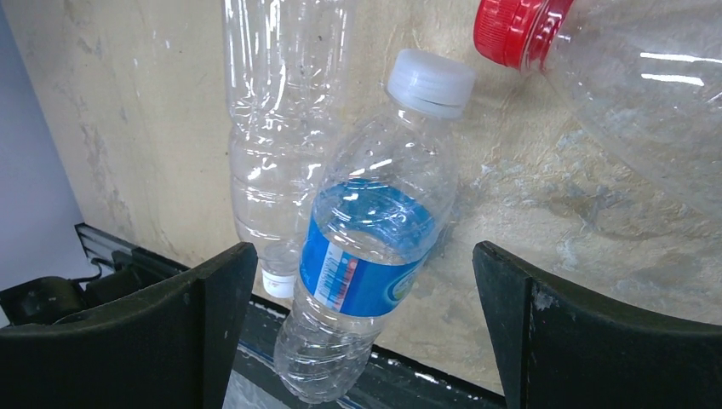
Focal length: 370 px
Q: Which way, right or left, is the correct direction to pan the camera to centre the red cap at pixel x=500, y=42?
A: Right
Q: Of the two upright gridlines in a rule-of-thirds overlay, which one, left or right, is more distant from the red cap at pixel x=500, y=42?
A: Left
